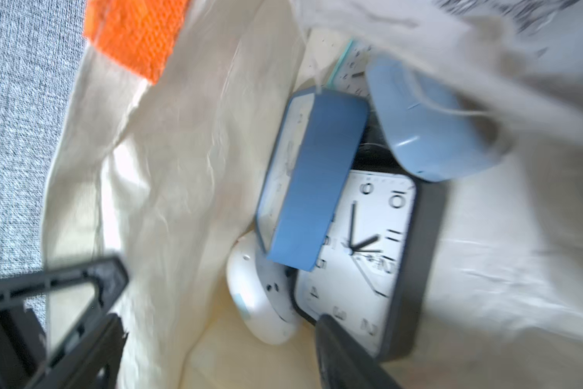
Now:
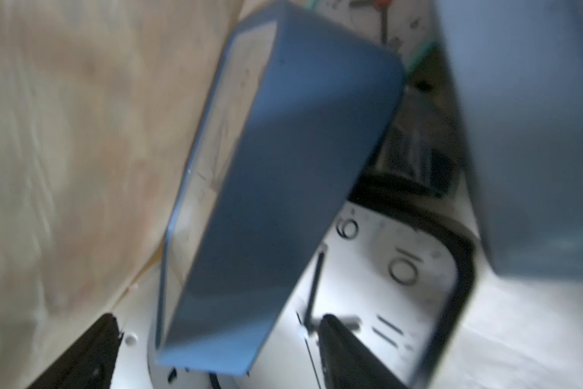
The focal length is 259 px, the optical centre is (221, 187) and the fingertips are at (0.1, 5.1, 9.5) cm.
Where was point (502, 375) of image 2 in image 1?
[473, 261]
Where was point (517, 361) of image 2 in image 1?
[479, 250]
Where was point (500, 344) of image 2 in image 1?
[470, 243]
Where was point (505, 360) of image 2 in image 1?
[473, 252]
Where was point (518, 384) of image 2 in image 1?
[482, 263]
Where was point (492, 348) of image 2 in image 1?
[466, 247]
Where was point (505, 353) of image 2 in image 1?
[473, 248]
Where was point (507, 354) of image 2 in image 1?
[474, 247]
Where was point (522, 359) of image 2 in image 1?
[482, 248]
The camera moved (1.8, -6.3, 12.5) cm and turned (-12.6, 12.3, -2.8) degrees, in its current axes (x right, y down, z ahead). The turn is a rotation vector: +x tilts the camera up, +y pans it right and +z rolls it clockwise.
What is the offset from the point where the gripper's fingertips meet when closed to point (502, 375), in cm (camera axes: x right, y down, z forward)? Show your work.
In image 1: (473, 261)
Lens distortion: small
Without the rotation = (473, 261) rotated by (12.6, -12.3, 2.8) degrees = (374, 204)
Shift in y = 204 - 375 = -171 px
Pixels from centre = 204 - 187 = 17 px
Depth = (focal length * move down - pixels from centre * move ahead) / shift = (259 * (-6.3) - 17 * 12.5) / (-171) = (-1631.7 - 212.5) / (-171) = -1844.2 / (-171) = 10.8 cm
Right of the camera: about 11.7 cm
Down from the camera: about 7.3 cm
From the fingertips = (right, down, depth) - fingertips = (11.7, 7.3, 10.8) - (0.1, 5.1, 9.5) = (11.6, 2.2, 1.3) cm
Would closing now pinch that exact spot? no
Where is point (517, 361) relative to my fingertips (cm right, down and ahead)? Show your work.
In image 1: (479, 250)
Lens distortion: small
Without the rotation = (479, 250) rotated by (12.6, -12.3, 2.8) degrees = (380, 196)
Shift in y = 196 - 361 = -165 px
Pixels from centre = 196 - 187 = 9 px
Depth = (focal length * move down - pixels from centre * move ahead) / shift = (259 * (-6.3) - 9 * 12.5) / (-165) = (-1631.7 - 112.5) / (-165) = -1744.2 / (-165) = 10.6 cm
Right of the camera: about 12.1 cm
Down from the camera: about 6.7 cm
From the fingertips = (right, down, depth) - fingertips = (12.1, 6.7, 10.6) - (0.1, 5.1, 9.5) = (12.0, 1.6, 1.1) cm
Would closing now pinch that exact spot? no
